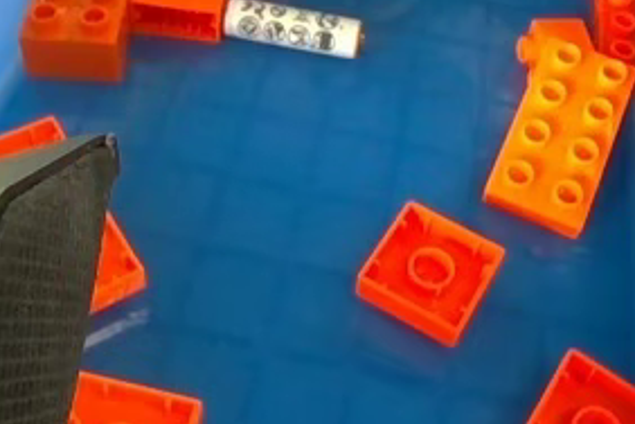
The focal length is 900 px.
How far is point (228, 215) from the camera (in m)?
0.257
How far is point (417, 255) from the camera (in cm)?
23.9
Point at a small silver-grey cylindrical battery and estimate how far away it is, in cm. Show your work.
Pixel: (260, 21)
Endpoints: (226, 15), (361, 41)
Apparent size = sqrt((361 - 226)^2 + (41 - 15)^2) = 137 px
True size: about 4.6 cm
Distance = focal length * true size / apparent size = 900 * 4.6 / 137 = 30.2 cm
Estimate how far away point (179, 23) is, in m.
0.298
